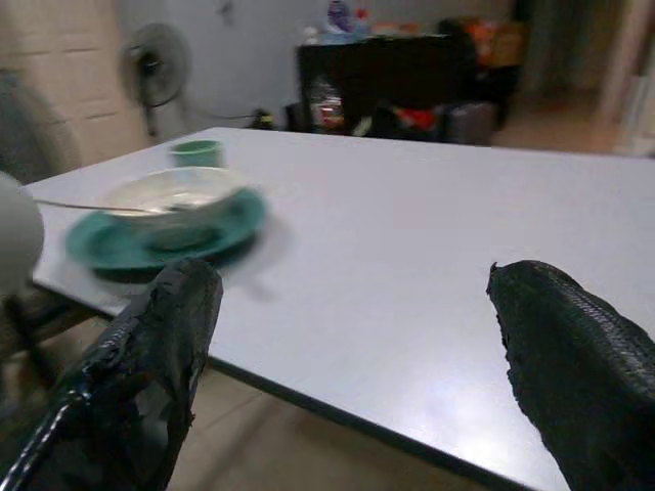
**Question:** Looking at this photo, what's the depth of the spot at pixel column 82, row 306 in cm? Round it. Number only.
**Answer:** 40

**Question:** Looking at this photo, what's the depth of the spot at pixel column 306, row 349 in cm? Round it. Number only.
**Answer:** 34

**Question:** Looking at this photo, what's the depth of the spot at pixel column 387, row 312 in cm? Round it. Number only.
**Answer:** 37

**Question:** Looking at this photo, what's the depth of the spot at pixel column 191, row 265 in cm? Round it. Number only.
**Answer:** 9

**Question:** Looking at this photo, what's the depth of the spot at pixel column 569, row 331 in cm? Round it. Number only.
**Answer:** 7

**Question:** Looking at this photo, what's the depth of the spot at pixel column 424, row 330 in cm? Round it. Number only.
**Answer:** 35

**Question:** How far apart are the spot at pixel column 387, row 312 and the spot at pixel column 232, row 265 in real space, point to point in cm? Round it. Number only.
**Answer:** 18

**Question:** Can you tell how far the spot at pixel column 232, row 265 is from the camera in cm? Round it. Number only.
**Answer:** 45

